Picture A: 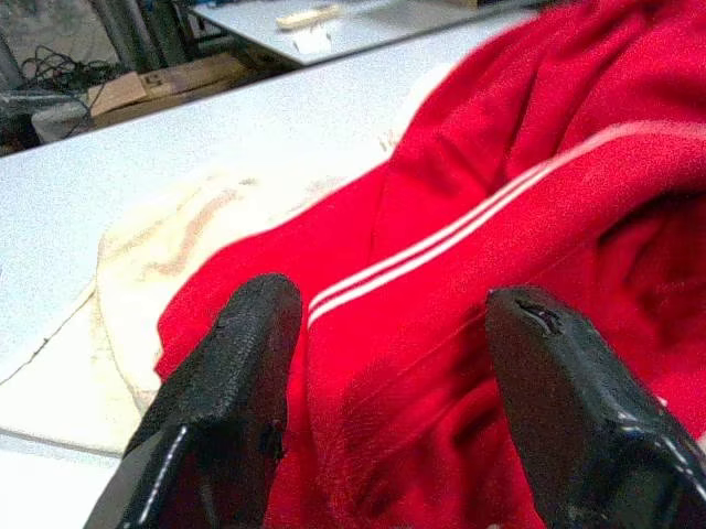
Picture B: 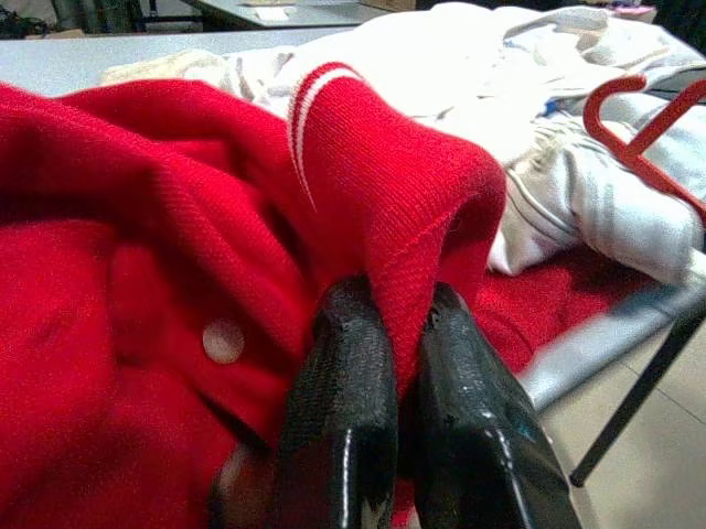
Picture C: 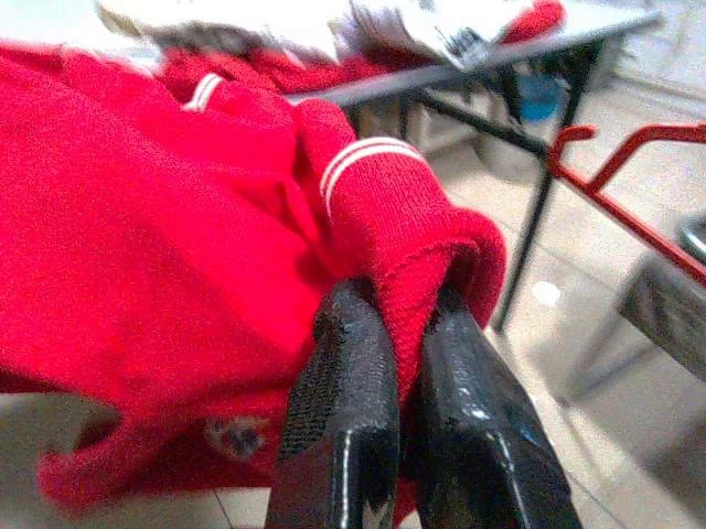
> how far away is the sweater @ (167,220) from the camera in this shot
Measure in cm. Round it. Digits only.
10
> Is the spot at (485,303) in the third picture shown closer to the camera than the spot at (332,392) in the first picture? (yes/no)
Yes
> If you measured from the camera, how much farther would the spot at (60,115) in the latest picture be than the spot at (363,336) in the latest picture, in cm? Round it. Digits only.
6
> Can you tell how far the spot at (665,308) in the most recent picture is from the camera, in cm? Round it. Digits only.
67
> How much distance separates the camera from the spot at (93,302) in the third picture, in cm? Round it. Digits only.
10
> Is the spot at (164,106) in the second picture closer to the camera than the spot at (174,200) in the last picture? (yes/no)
No
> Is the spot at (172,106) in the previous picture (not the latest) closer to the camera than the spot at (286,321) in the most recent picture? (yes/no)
No
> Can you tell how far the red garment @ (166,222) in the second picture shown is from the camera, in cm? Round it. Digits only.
11
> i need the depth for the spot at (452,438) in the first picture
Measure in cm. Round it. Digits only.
10
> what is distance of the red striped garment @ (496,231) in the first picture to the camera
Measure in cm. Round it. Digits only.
12
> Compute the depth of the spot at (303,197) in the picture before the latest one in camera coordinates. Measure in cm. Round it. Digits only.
10
